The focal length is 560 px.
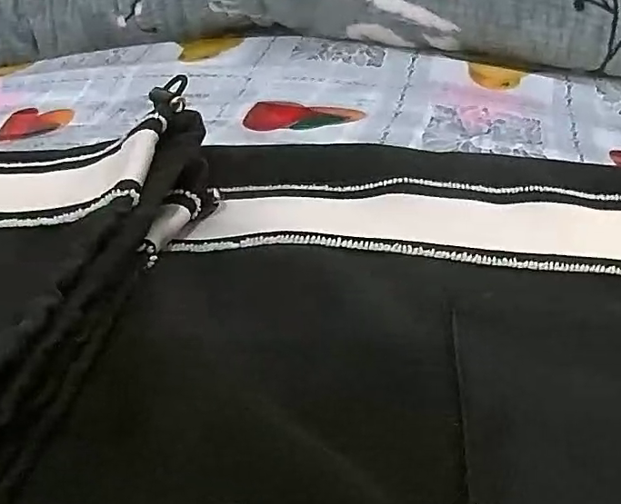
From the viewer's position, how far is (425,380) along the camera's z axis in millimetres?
164

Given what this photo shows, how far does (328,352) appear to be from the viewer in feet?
0.570

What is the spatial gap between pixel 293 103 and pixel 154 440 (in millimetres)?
290

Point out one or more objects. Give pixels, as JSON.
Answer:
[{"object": "drawstring", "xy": [173, 95]}]

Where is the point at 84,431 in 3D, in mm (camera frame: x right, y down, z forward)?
(-71, 52, 157)

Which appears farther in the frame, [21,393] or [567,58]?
[567,58]

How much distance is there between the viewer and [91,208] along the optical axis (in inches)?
8.54

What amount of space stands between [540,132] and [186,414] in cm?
29.9

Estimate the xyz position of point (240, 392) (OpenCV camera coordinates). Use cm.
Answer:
(-2.1, 4.2, 16.4)

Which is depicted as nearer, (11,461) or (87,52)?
(11,461)

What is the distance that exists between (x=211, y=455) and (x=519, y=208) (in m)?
0.145

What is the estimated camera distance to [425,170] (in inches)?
9.10

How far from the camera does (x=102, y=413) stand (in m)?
0.162

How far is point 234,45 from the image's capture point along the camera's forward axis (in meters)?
0.466

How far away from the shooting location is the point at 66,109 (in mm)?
442

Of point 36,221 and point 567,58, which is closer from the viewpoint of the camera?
point 36,221

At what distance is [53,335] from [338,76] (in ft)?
1.019

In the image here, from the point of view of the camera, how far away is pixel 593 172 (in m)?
0.217
